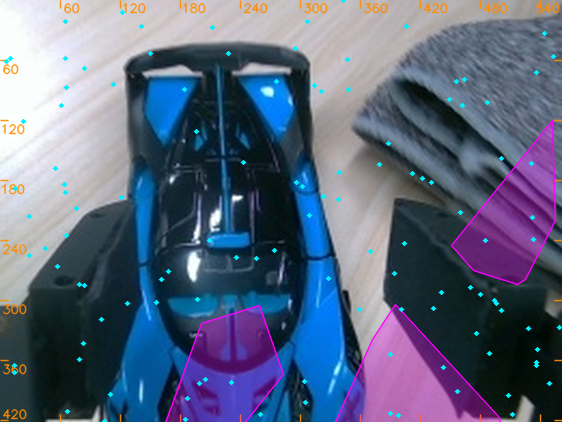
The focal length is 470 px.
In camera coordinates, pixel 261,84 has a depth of 17.2 centimetres.
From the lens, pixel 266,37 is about 23.7 centimetres away.
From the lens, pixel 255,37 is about 23.6 centimetres away.
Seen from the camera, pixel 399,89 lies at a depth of 17.3 centimetres.
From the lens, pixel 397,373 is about 14.8 centimetres away.
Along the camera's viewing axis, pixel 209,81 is 16.9 centimetres out.
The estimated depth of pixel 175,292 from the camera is 12.7 centimetres.
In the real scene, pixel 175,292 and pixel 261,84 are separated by 8.5 centimetres, point to point.
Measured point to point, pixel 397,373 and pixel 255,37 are 17.0 centimetres apart.
